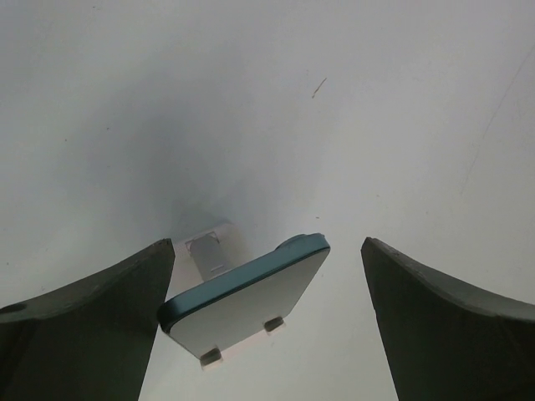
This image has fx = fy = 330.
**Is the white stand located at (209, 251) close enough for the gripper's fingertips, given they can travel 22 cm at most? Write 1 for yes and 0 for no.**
1

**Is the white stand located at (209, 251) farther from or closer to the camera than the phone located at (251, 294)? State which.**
Farther.

